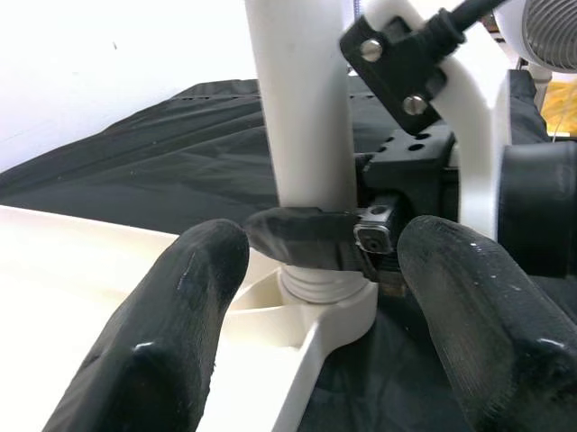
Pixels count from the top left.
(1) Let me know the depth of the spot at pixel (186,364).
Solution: 6.1 cm.
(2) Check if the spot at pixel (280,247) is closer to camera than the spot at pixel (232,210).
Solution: yes
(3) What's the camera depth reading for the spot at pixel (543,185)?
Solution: 11.1 cm from the camera.
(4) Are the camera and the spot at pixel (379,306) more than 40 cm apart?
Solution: no
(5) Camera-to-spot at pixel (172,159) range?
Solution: I'd say 43.6 cm.
